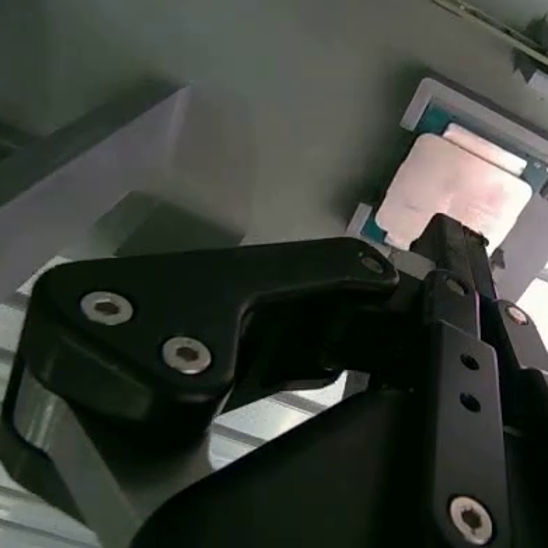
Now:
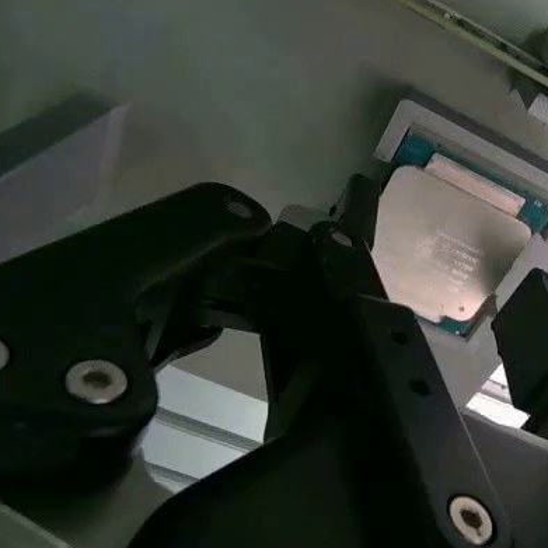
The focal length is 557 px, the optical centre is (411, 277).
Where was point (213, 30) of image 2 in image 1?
[266, 21]
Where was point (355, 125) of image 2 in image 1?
[383, 101]
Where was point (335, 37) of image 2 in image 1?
[367, 26]
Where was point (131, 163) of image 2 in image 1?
[191, 135]
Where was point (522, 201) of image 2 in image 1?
[523, 163]
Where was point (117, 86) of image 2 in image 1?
[183, 69]
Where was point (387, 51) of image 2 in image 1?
[411, 37]
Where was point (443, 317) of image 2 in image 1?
hidden
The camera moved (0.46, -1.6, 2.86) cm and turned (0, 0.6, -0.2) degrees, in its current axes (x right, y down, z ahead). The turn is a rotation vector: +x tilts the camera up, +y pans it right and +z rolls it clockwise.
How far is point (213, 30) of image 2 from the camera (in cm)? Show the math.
Match in image 1: (266, 21)
Lens distortion: small
Without the rotation = (266, 21) rotated by (0, -0.6, 0.2) degrees = (261, 20)
Parallax in x = 261 − 213 = 48 px
Pixels from centre = 261 − 411 = -150 px
Depth = (focal length × move right − pixels from centre × move ahead) ÷ parallax = (557 × 0.46 − (-150) × 2.86) ÷ 48 = (256.22 − (-429)) ÷ 48 = 685.22 ÷ 48 = 14.3 cm
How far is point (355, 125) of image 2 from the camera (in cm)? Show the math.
Match in image 1: (383, 101)
Lens distortion: small
Without the rotation = (383, 101) rotated by (0, -0.6, 0.2) degrees = (378, 101)
Parallax in y = 101 − 125 = -24 px
Pixels from centre = 101 − 277 = -176 px
Depth = (focal length × move down − pixels from centre × move ahead) ÷ parallax = (557 × (-1.6) − (-176) × 2.86) ÷ (-24) = (-891.2 − (-503.36)) ÷ (-24) = -387.84 ÷ (-24) = 16.2 cm
